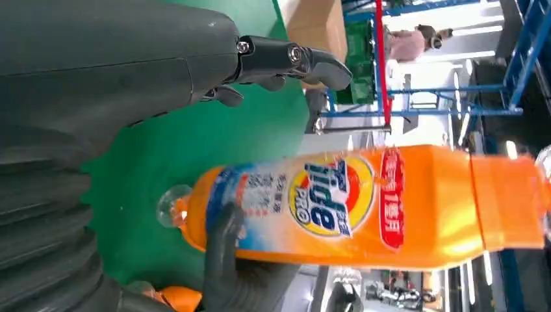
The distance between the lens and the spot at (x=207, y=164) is 53.0cm.
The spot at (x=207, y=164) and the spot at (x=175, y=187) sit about 11.0cm from each other.
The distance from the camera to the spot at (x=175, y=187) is 42.8cm.
